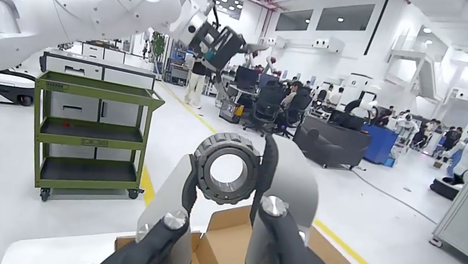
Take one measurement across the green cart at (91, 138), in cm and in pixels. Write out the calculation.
Actual size: about 73.6 cm
Opposite edges: (82, 188), (102, 80)
Size in the image = sqrt((102 - 82)^2 + (188 - 80)^2) = 110 px
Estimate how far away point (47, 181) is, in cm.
149.9
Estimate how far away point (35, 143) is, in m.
1.39
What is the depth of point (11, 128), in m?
2.29
